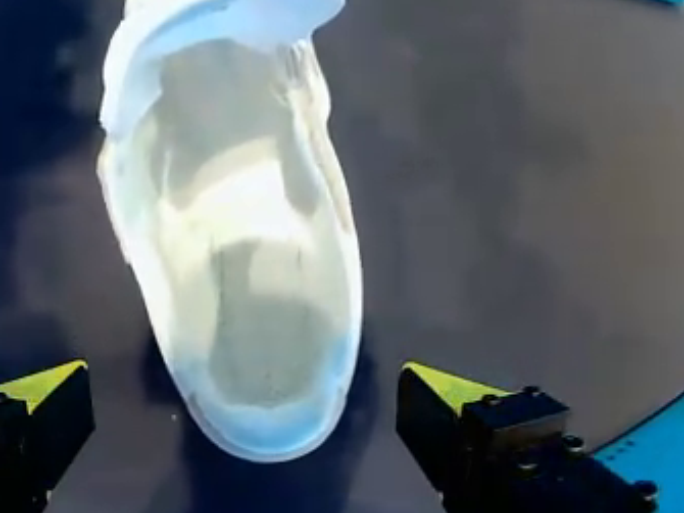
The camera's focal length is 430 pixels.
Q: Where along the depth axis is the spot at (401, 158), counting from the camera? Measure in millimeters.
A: 260 mm
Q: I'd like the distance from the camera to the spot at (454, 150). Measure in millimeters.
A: 267 mm
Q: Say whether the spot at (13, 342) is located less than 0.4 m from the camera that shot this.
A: Yes
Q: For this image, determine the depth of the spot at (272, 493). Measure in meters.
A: 0.247 m
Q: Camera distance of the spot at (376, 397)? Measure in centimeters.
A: 25.8 cm
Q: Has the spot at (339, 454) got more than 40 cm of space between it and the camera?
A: No
